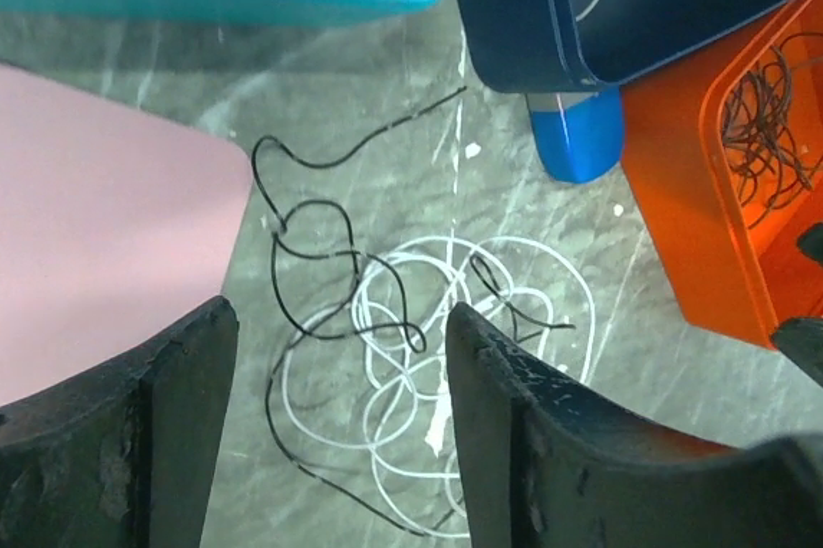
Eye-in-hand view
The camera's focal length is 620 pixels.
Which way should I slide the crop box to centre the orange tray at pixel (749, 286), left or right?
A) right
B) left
A
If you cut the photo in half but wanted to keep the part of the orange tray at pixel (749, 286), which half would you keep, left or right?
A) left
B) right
B
